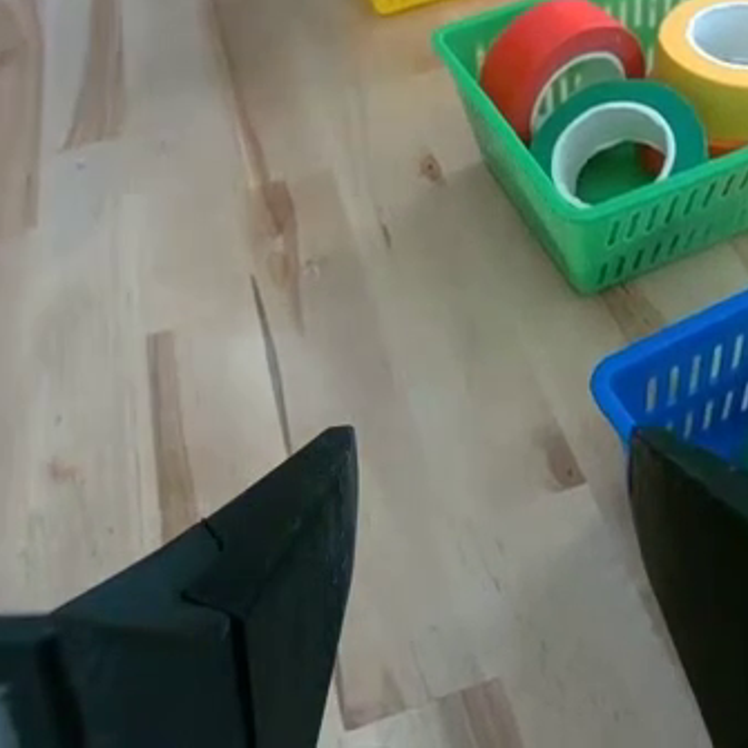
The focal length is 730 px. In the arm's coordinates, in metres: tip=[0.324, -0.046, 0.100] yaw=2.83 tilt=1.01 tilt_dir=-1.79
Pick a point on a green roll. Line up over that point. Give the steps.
Green roll: at (626, 112)
Spot straight below the gripper: (540, 654)
Offset right in the picture ≈ 0.045 m
Offset up in the picture ≈ 0.169 m
Picture right, in the arm's axes = (cos(yaw), sin(yaw)) = (cos(2.83), sin(2.83)) = (-0.952, 0.307)
Picture up, in the arm's axes = (-sin(yaw), cos(yaw)) = (-0.307, -0.952)
Move = offset right · picture right + offset up · picture up = 0.045 · (-0.952, 0.307) + 0.169 · (-0.307, -0.952) = (-0.095, -0.147) m
Goal = tip + move = (0.324, -0.046) + (-0.095, -0.147) = (0.229, -0.193) m
Distance to move = √((-0.095)² + (-0.147)²) = 0.175 m
Lined up already (within 0.02 m)? 0.175 ≥ 0.02, so no
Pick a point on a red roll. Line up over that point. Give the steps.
Red roll: at (566, 34)
Spot straight below the gripper: (540, 654)
Offset right in the picture ≈ 0.027 m
Offset up in the picture ≈ 0.188 m
Picture right, in the arm's axes = (cos(yaw), sin(yaw)) = (cos(2.83), sin(2.83)) = (-0.952, 0.307)
Picture up, in the arm's axes = (-sin(yaw), cos(yaw)) = (-0.307, -0.952)
Move = offset right · picture right + offset up · picture up = 0.027 · (-0.952, 0.307) + 0.188 · (-0.307, -0.952) = (-0.083, -0.171) m
Goal = tip + move = (0.324, -0.046) + (-0.083, -0.171) = (0.241, -0.217) m
Distance to move = √((-0.083)² + (-0.171)²) = 0.190 m
Lined up already (within 0.02 m)? 0.190 ≥ 0.02, so no
